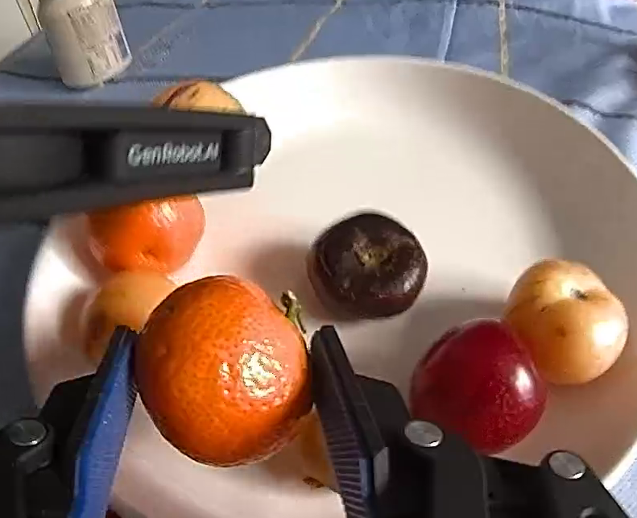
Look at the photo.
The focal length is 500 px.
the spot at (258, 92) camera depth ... 0.261 meters
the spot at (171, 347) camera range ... 0.098 meters
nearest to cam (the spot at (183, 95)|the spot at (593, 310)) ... the spot at (593, 310)
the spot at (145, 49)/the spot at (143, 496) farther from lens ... the spot at (145, 49)
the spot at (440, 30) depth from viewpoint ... 0.367 meters
